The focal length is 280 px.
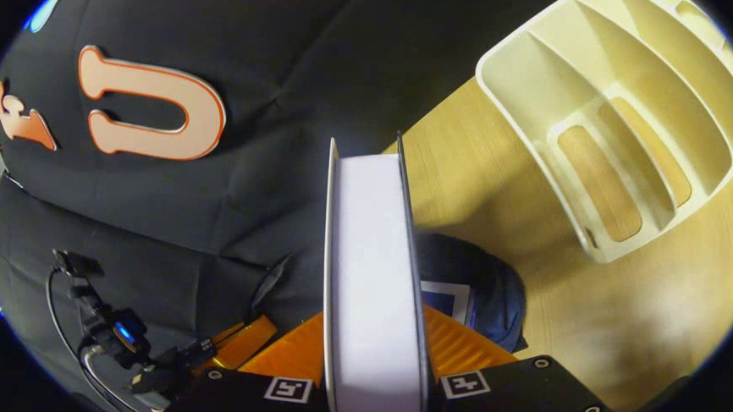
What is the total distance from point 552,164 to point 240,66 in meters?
0.463

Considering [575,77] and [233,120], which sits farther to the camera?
[233,120]

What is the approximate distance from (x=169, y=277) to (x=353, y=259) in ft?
2.123

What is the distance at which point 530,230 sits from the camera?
33.4 centimetres

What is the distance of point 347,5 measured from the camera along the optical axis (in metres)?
0.254

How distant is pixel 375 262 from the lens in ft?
0.388

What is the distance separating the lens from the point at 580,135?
275 millimetres

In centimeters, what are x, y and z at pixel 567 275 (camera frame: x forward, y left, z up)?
(27.4, -26.5, -10.8)

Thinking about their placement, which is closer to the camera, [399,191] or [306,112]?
[399,191]

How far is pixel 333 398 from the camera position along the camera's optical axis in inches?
3.09

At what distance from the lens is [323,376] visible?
0.281 feet

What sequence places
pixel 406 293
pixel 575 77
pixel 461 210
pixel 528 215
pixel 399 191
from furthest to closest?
pixel 461 210, pixel 528 215, pixel 575 77, pixel 399 191, pixel 406 293

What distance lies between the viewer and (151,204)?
0.492 metres

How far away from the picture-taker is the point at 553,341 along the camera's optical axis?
0.849ft

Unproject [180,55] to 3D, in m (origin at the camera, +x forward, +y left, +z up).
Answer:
(0.256, 0.266, 0.239)

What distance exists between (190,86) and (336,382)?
0.435 meters

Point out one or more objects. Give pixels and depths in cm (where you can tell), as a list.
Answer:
- bag [495, 288]: 29.1 cm
- cream bookshelf [626, 111]
